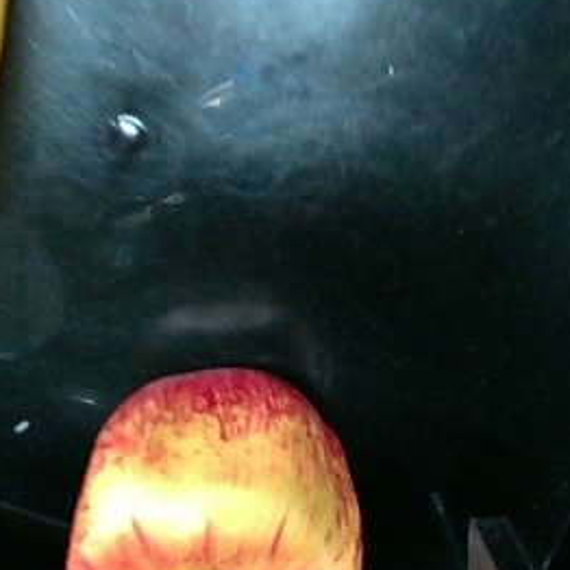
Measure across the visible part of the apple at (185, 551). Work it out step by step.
Actual span ≈ 6.1 cm
Edges: (68, 551), (360, 551)
Span in pixels = 360 − 68 = 292 px
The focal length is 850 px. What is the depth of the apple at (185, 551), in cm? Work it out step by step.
Depth = focal length × actual span ÷ span in pixels = 850 × 6.1 ÷ 292 = 17.8 cm
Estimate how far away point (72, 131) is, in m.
0.212
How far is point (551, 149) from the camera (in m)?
0.217
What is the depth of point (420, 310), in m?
0.226
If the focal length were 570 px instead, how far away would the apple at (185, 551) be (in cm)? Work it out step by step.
Depth = focal length × actual span ÷ span in pixels = 570 × 6.1 ÷ 292 = 11.9 cm
